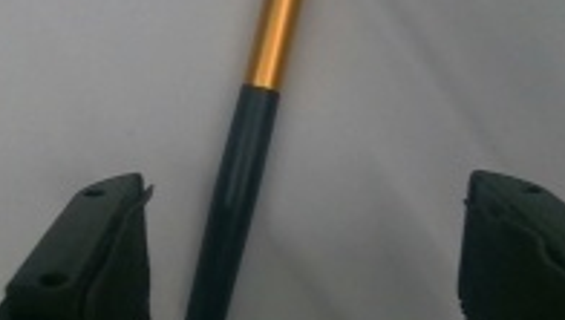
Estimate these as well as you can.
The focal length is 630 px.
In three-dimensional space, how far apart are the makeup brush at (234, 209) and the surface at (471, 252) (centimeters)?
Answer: 4.4cm.
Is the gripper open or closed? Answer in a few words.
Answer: It is open.
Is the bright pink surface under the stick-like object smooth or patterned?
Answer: The surface isn't bright pink; it's a plain pale grey with no pattern.
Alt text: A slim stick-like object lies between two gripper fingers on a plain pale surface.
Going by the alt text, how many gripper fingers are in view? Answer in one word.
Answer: Two
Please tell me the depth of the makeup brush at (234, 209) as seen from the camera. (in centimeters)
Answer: 11.8cm.
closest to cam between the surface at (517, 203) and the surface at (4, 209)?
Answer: The surface at (517, 203).
